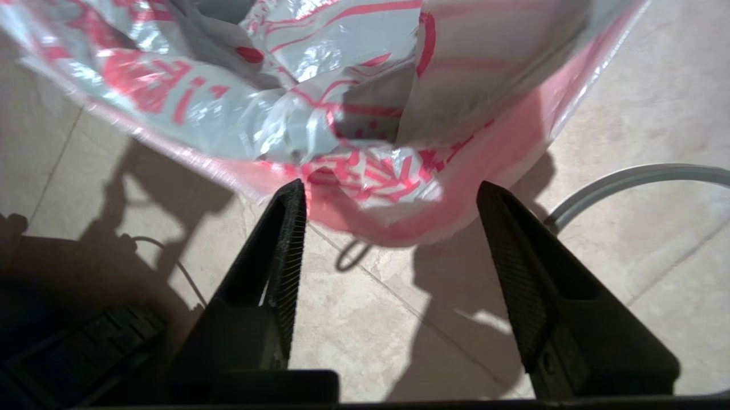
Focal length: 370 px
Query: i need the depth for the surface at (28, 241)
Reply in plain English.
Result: About 503 mm.
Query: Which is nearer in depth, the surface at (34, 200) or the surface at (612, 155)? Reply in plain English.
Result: Should be the surface at (612, 155).
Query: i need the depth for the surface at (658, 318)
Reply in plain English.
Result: It's roughly 356 mm from the lens.
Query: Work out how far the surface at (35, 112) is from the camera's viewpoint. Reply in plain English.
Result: 459 mm, roughly.
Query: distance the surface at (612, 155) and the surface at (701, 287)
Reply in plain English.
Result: About 153 mm, straight-line.
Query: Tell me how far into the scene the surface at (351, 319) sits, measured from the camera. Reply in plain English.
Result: 425 mm, roughly.
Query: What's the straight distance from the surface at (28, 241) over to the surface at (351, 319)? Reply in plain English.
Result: ~462 mm
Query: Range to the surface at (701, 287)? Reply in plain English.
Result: Looks like 343 mm.
